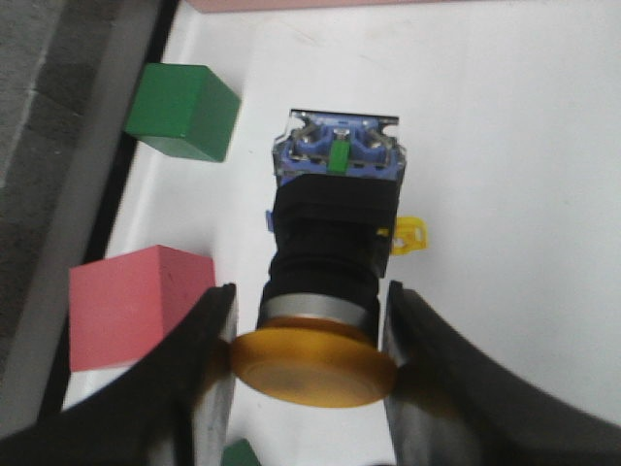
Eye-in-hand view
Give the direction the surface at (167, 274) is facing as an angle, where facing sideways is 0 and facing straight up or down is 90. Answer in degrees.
1
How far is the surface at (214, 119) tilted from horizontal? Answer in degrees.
89
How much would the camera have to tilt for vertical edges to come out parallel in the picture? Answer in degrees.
67
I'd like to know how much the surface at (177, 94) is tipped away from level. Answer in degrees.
1
